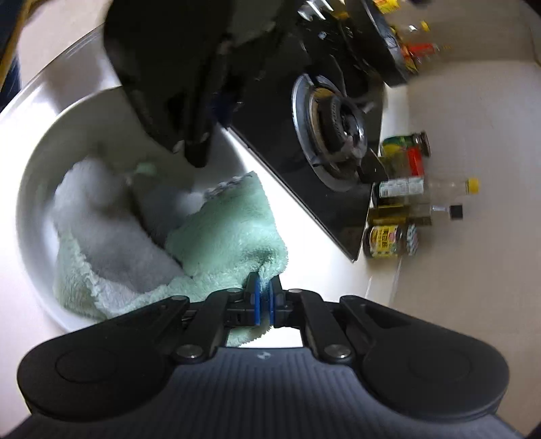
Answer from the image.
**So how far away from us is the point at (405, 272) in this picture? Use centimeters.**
44.9 centimeters

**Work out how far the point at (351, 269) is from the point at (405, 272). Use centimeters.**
13.5 centimeters

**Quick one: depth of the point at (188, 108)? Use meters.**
0.104 meters

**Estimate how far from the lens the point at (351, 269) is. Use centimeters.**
42.9 centimeters

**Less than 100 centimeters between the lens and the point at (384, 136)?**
Yes

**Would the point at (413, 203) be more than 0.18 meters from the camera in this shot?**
Yes

